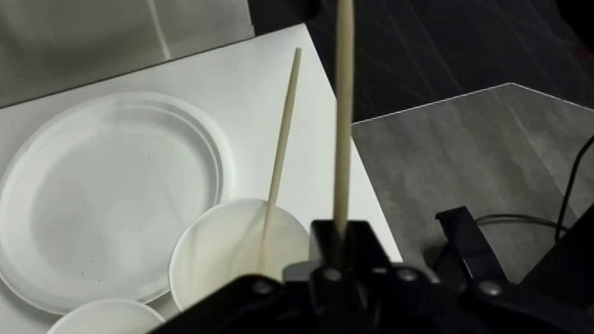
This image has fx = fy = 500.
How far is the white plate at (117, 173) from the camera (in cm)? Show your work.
Actual span ~ 22.2 cm
Edge pixels: (38, 307), (170, 97)
Span in the image = sqrt((170 - 38)**2 + (307 - 97)**2) = 248 px
Distance = focal length * actual span / span in the image = 500 * 22.2 / 248 = 44.8 cm
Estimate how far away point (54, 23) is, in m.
0.467
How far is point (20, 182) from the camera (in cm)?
47.2
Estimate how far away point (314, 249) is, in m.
0.153
